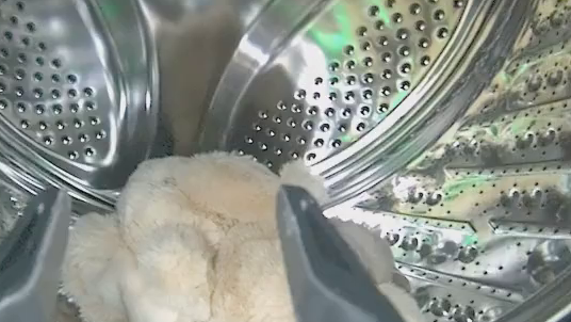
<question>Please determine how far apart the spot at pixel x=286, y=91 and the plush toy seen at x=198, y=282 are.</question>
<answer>about 21.3 cm</answer>
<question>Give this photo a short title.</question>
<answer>Reaching for Something Fluffy in a Metal Drum</answer>
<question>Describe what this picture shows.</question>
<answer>A fluffy cream-coloured item sits between two dark gripper fingers inside a shiny metal drum full of small holes.</answer>
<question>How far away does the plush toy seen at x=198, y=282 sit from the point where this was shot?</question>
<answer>about 33.0 cm</answer>
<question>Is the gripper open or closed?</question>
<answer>Open</answer>
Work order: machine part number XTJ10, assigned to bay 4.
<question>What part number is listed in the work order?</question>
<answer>The part number listed is XTJ10.</answer>
